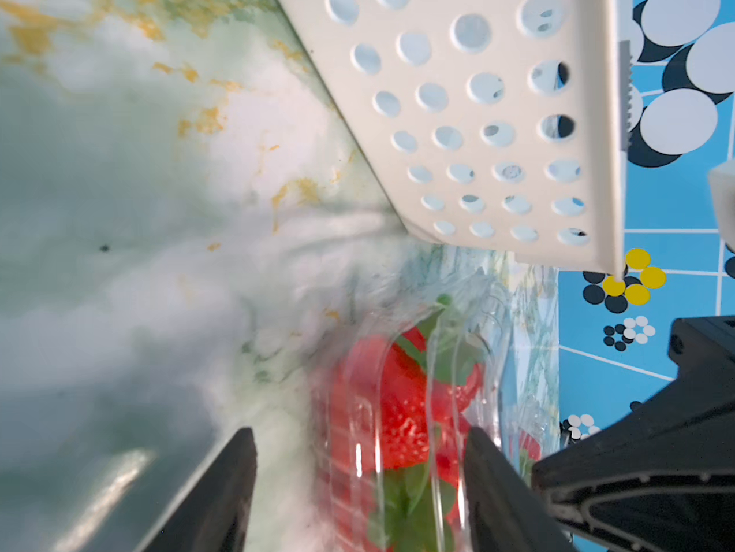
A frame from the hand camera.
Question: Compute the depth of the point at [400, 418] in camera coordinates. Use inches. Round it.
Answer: Around 5 inches.

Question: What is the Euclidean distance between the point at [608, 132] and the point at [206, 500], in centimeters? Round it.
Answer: Straight line: 12 centimeters.

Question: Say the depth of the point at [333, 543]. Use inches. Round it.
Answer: About 6 inches.

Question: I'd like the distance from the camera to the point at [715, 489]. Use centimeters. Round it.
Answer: Around 13 centimeters.

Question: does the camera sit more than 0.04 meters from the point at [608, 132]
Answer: Yes.

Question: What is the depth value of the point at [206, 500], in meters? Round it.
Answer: The point at [206, 500] sits about 0.07 meters away.

